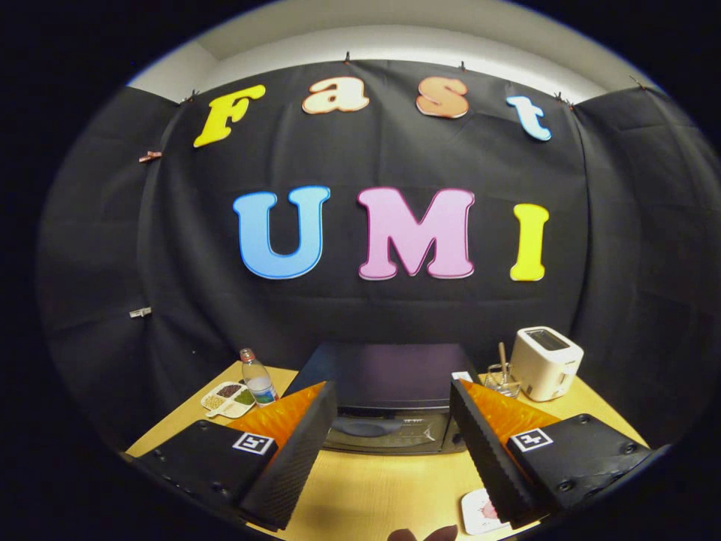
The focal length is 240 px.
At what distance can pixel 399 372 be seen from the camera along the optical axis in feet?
1.546

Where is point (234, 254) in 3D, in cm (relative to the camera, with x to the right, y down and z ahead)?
(-43.4, -6.3, 74.5)

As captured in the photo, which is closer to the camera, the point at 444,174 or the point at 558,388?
the point at 558,388

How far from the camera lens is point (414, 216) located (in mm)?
658

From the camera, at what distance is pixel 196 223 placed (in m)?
0.714

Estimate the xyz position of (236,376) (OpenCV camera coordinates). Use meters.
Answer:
(-0.479, 0.436, 0.725)

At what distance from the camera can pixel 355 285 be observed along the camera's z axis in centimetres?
71.8

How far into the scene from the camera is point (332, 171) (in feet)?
2.159

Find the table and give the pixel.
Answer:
(374, 488)

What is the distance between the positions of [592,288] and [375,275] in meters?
0.825

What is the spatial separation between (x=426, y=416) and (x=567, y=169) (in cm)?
98.8

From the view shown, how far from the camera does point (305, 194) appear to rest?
2.231 feet

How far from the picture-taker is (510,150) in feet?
1.897

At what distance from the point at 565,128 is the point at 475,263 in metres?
0.804

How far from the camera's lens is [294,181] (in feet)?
2.211

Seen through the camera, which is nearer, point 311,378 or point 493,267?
point 311,378

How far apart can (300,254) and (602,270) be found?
42.34 inches
